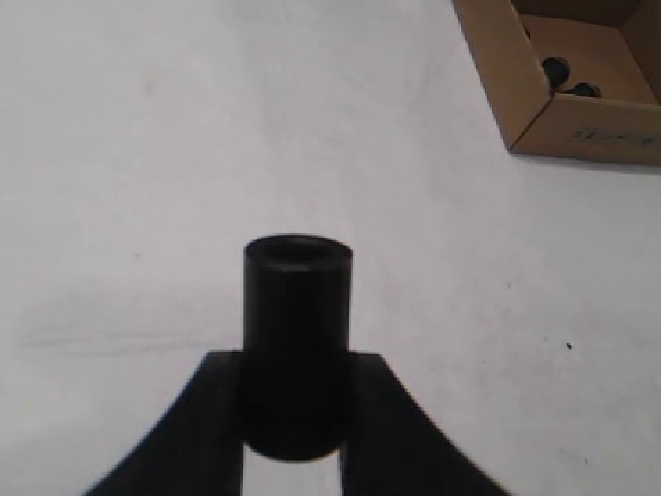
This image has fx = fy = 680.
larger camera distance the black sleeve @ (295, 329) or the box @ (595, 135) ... the box
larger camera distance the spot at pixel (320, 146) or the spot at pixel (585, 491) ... the spot at pixel (320, 146)
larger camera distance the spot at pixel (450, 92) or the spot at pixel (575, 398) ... the spot at pixel (450, 92)
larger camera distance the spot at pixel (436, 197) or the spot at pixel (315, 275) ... the spot at pixel (436, 197)
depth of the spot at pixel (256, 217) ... 34 centimetres
